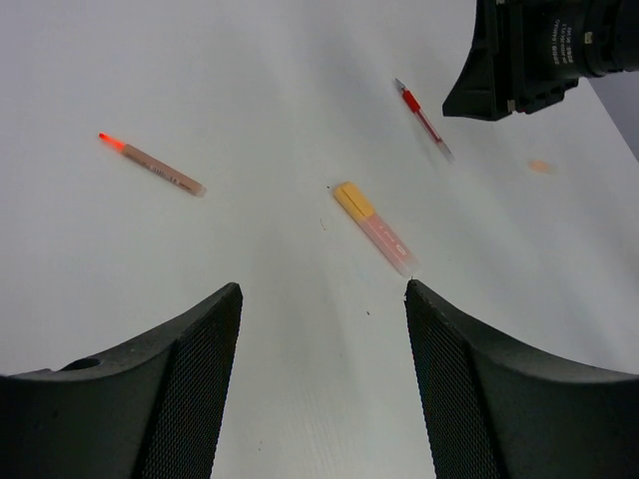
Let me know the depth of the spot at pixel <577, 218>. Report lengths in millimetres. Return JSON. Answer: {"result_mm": 528}
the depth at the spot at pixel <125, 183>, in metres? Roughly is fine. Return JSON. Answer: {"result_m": 0.34}
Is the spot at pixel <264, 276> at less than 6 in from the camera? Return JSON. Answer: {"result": false}
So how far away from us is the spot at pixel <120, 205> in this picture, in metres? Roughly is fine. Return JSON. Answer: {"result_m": 0.34}
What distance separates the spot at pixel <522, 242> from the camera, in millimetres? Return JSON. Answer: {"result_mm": 474}
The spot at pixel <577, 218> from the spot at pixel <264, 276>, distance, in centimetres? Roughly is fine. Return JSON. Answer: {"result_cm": 44}
